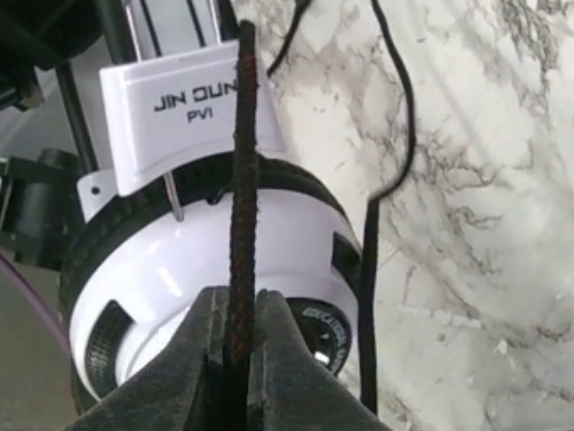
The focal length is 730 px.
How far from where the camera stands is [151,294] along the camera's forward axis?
0.193m

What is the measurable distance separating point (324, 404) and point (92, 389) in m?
0.137

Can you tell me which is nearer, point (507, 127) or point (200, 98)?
point (200, 98)

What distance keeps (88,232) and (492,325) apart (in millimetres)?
297

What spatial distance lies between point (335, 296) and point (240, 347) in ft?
0.387

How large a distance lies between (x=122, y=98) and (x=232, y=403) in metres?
0.111

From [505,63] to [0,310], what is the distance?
1.858ft

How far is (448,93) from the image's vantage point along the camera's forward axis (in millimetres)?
489

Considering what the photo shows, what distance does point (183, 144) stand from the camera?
0.631ft

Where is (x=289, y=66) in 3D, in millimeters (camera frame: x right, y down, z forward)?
(2, -119, 586)

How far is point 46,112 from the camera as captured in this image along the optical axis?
0.803 m

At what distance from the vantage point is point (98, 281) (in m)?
0.196

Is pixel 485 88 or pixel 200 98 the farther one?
pixel 485 88

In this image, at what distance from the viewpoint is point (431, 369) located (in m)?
0.454

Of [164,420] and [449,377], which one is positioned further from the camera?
[449,377]

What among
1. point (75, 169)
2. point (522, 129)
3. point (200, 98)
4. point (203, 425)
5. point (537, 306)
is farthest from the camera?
point (75, 169)

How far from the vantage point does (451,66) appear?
49.3 cm

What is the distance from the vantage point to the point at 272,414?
3.25 inches

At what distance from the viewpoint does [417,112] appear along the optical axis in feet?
1.643

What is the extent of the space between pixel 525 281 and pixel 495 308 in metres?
0.024

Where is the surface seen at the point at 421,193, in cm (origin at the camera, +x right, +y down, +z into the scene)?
(8.8, -1.5, 48.6)

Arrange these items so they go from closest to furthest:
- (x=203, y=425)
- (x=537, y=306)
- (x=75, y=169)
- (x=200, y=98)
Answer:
1. (x=203, y=425)
2. (x=200, y=98)
3. (x=537, y=306)
4. (x=75, y=169)

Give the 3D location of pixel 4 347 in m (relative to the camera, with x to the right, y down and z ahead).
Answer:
(-0.291, 0.135, 0.747)
